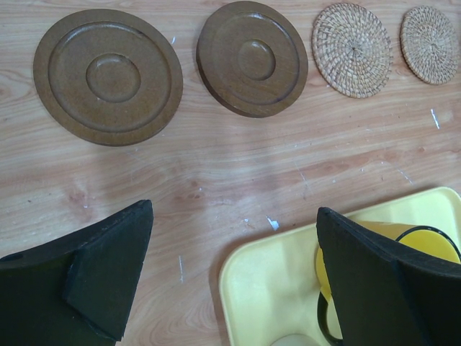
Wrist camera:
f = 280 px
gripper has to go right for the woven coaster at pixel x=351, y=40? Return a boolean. true
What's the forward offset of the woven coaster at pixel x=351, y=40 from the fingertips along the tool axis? 23.0 centimeters
